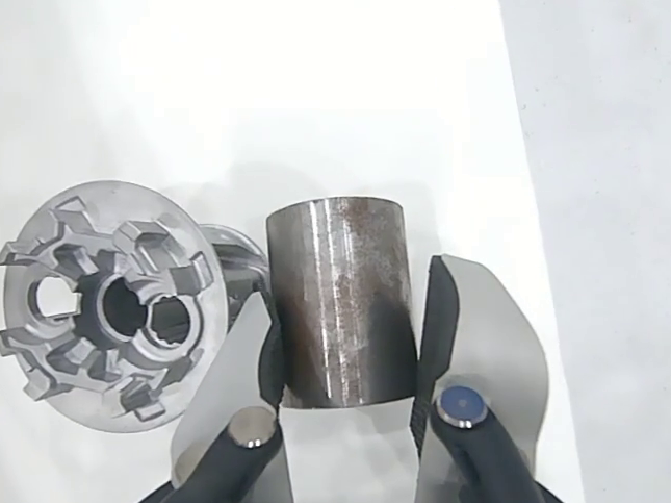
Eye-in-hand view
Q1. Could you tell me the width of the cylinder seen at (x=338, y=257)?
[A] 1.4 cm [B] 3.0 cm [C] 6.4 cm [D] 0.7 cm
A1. [B] 3.0 cm

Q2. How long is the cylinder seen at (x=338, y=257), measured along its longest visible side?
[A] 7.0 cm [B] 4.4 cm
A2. [B] 4.4 cm

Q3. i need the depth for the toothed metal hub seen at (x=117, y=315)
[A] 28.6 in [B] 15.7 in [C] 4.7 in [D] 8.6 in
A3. [C] 4.7 in

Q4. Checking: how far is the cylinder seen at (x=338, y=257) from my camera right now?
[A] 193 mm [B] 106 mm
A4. [B] 106 mm

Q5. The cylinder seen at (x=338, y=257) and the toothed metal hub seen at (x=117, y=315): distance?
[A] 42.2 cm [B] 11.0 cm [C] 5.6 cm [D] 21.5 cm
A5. [C] 5.6 cm

